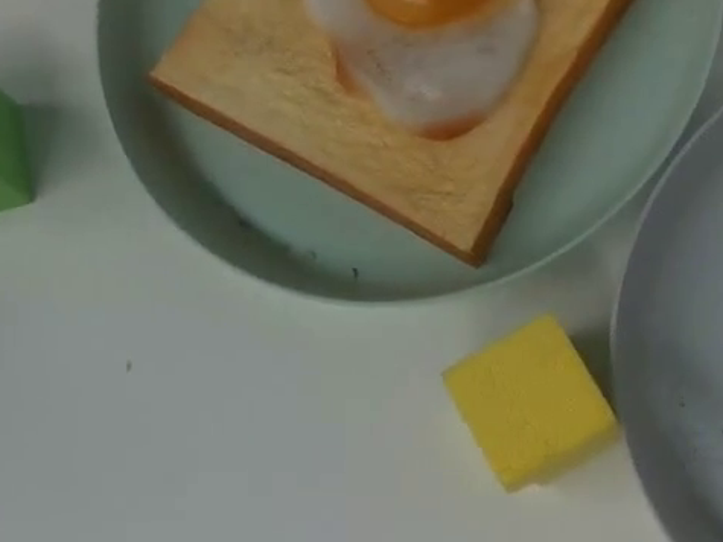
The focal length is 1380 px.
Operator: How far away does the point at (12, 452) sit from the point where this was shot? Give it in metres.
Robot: Roughly 0.427 meters.
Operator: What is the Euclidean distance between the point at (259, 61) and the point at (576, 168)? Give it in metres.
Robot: Roughly 0.100 meters.
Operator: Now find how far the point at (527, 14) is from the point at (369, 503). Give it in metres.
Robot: Roughly 0.149 meters.
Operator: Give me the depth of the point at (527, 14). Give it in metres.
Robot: Roughly 0.409 meters.
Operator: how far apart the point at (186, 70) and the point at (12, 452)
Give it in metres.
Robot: Roughly 0.130 meters.
